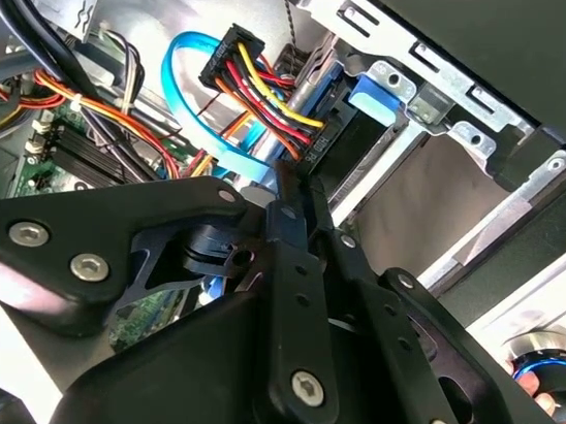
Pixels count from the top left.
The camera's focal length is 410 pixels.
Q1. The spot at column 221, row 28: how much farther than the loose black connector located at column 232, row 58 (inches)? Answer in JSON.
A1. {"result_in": 5.2}

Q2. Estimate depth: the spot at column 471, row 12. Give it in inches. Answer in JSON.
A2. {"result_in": 4.4}

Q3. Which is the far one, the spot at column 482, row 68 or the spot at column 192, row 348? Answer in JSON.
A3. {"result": "spot at column 482, row 68"}

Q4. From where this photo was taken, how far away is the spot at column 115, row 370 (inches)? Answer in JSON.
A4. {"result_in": 2.3}

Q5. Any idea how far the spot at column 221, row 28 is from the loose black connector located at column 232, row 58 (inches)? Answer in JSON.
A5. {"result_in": 6.0}

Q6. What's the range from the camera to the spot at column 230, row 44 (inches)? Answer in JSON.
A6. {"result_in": 5.7}

